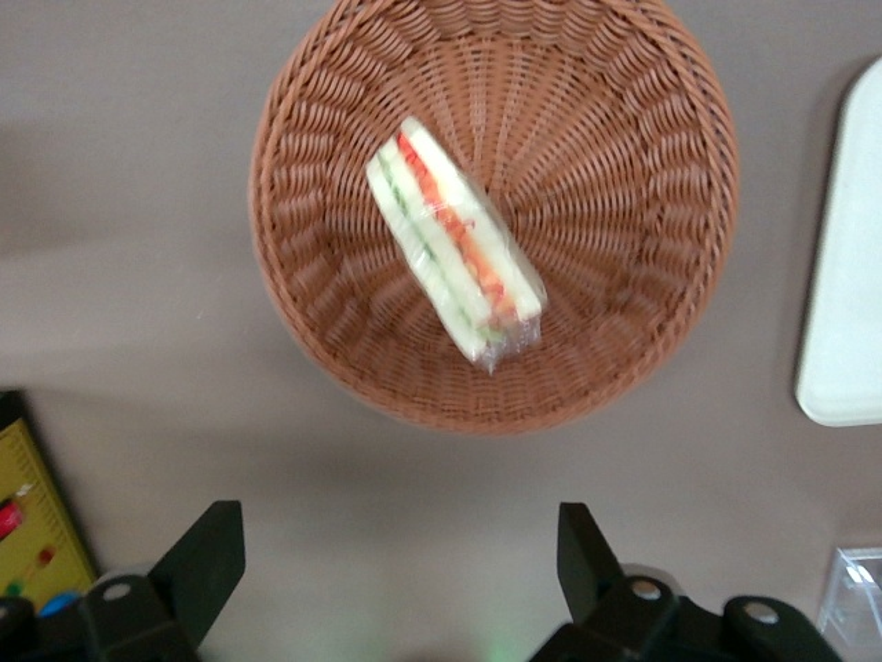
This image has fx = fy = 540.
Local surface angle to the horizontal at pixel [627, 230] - 2 deg
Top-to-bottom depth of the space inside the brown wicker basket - 4.4 centimeters
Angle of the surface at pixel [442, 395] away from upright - 32 deg
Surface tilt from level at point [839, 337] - 1 deg
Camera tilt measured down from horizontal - 67 deg
